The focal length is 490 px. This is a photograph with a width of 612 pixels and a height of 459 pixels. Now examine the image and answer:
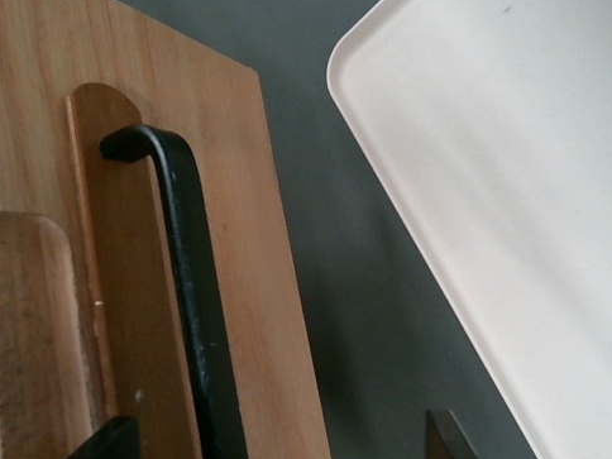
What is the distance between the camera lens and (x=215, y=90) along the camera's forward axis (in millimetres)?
220

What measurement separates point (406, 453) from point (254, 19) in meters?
0.41

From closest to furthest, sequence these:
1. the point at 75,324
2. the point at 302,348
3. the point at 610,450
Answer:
the point at 75,324
the point at 302,348
the point at 610,450

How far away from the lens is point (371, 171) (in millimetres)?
397

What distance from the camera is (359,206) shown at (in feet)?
1.32

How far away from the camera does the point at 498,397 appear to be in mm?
337

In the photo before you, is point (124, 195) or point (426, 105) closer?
point (124, 195)

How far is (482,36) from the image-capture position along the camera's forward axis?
350mm

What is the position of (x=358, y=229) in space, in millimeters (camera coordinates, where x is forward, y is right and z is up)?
(403, 43, 0)

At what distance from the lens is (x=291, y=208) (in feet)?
1.45

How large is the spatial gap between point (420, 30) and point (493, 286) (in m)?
0.20

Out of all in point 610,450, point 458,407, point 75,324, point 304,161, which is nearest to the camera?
point 75,324

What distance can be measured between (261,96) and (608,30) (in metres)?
0.23

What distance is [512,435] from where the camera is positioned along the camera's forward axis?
331 mm

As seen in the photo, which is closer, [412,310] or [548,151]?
[548,151]

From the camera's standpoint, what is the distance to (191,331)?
133mm

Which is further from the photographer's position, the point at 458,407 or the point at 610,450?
the point at 458,407

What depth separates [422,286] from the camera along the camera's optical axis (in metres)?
0.37

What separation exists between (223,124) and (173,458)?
0.14 m

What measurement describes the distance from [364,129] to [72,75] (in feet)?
0.89

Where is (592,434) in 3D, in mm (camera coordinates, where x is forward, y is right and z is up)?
(304, 184, -132)

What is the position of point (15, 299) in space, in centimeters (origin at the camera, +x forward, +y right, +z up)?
(13.5, -8.1, -2.0)

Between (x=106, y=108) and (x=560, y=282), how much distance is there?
290 millimetres
